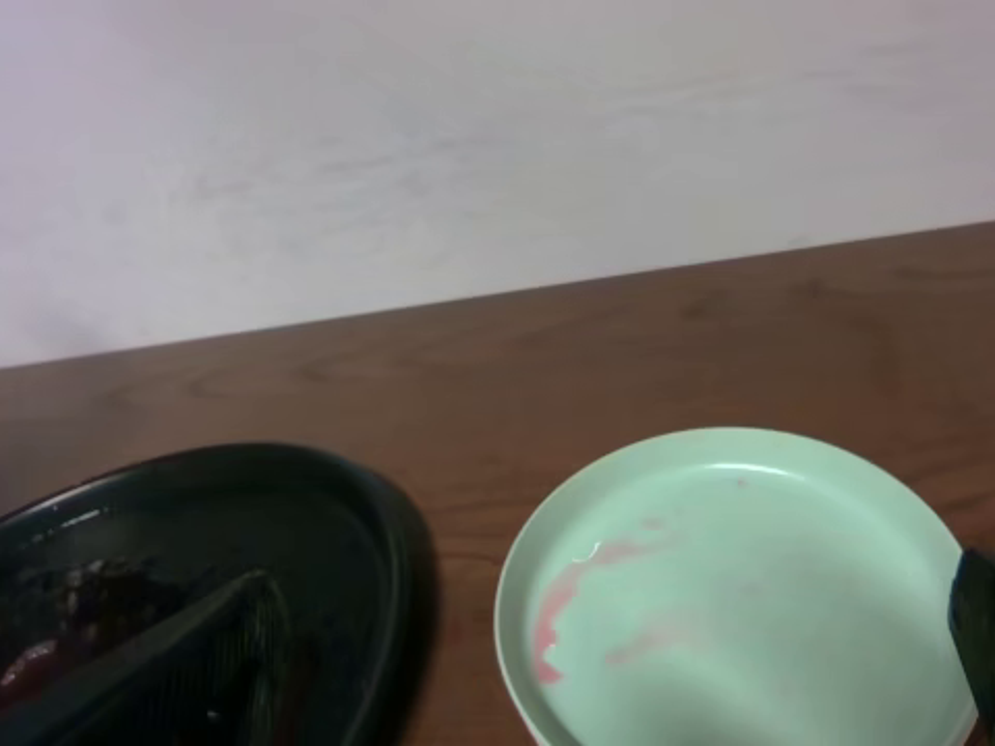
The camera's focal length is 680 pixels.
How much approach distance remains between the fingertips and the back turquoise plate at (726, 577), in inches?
6.0
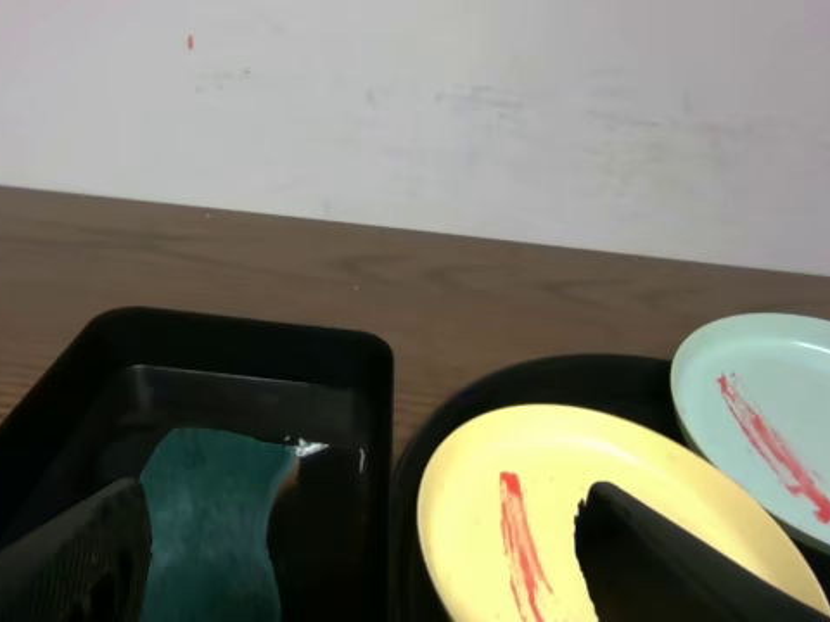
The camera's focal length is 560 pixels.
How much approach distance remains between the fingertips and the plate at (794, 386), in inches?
9.5
